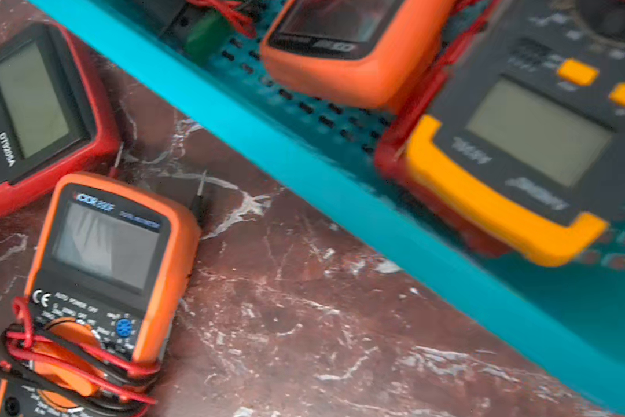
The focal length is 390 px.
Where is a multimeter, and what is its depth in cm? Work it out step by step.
Location: (120, 237)
Edges: (30, 327), (156, 368)
Size in pixels = sqrt((156 - 30)**2 + (368 - 327)**2) = 133 px
Real size ~ 7.0 cm
Depth = focal length * real size / size in pixels = 390 * 7.0 / 133 = 20.5 cm
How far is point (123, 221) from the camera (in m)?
0.21
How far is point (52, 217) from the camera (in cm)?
21.5
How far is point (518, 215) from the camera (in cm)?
13.4
